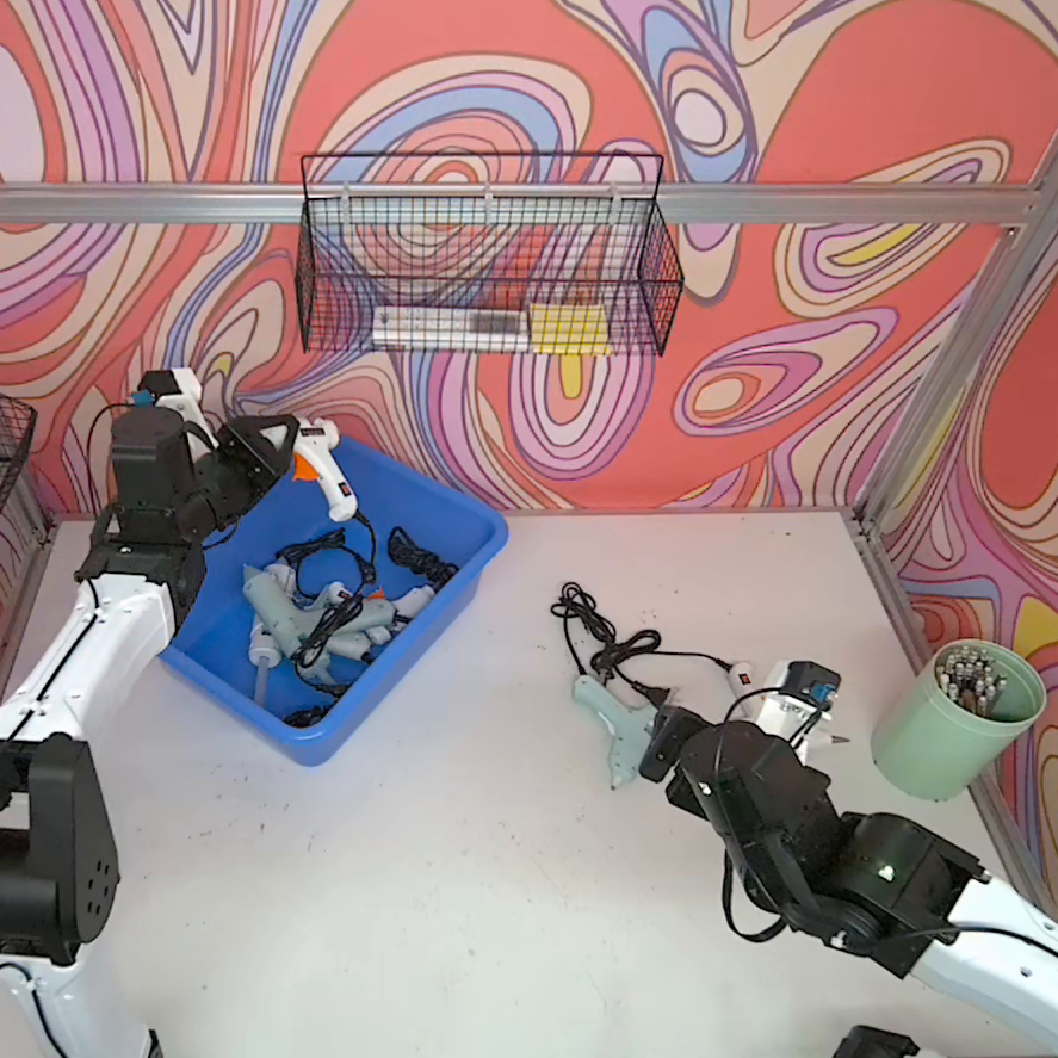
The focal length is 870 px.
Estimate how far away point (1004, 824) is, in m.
0.99
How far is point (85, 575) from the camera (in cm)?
64.6
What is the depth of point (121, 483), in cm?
67.1
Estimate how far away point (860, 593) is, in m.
1.15
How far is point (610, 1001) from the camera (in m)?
0.83
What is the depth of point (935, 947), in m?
0.49
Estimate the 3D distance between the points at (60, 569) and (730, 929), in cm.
95.1
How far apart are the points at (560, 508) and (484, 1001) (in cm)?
69.0
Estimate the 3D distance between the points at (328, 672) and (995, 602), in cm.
77.5
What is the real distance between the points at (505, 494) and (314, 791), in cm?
51.1
